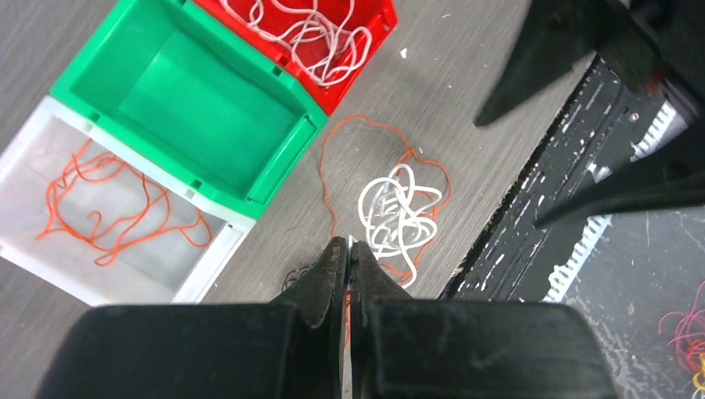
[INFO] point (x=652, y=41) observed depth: 156 millimeters
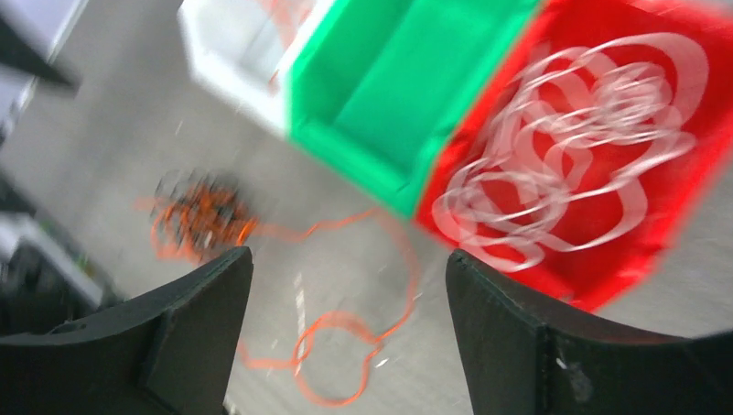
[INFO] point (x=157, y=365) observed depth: 78 millimeters
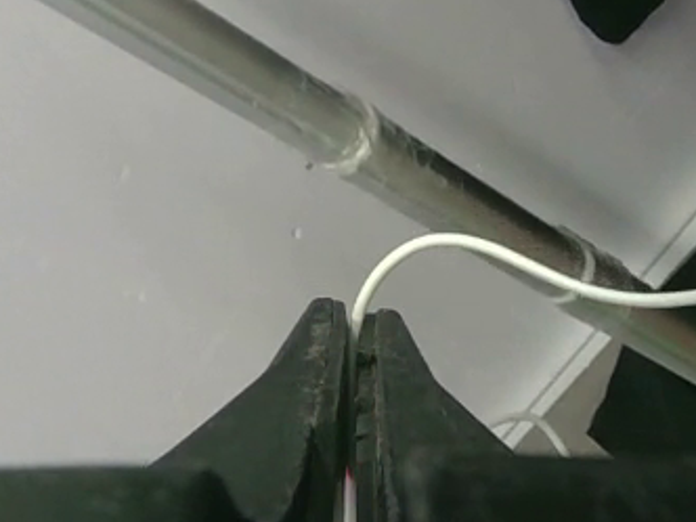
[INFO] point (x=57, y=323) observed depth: 471 millimeters
